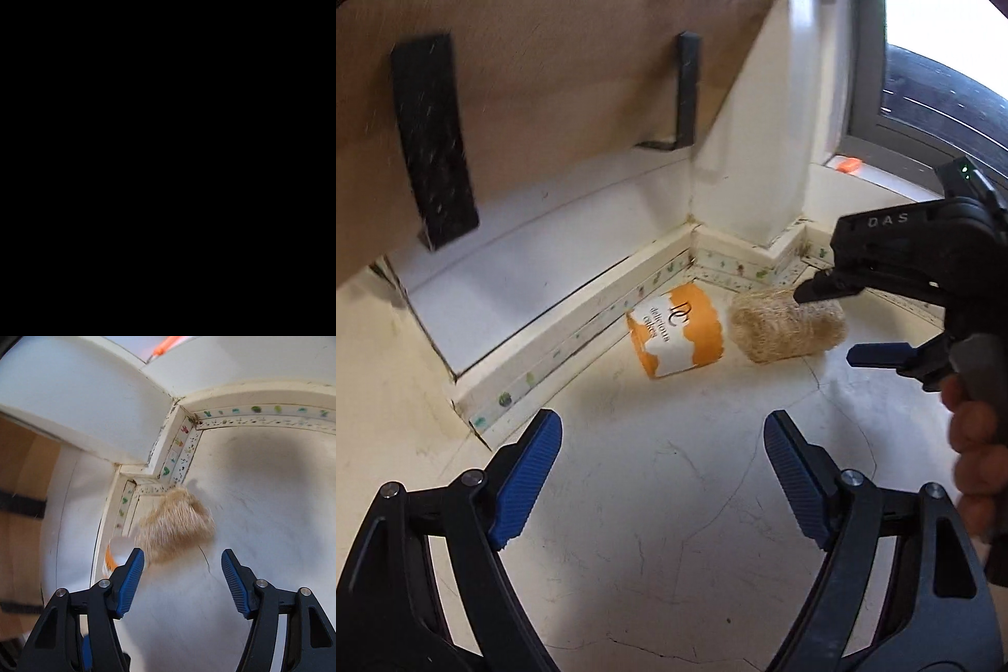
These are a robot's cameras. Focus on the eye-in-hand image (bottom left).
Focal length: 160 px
the cup seen at [114, 555] to the roll seen at [176, 531] straight line: 9 centimeters
direct distance point [113, 389]–point [219, 523]: 19 centimeters
camera-nearest of the cup seen at [114, 555] and the roll seen at [176, 531]: the roll
relative depth point [127, 626] wrt point [220, 592]: 9 centimeters
distance camera to point [80, 576]: 24 centimeters
closer to camera (point [221, 429] vs point [219, 523]): point [219, 523]
spatial distance point [80, 576] to point [220, 592]: 24 centimeters
point [248, 403] distance from lens: 14 centimeters
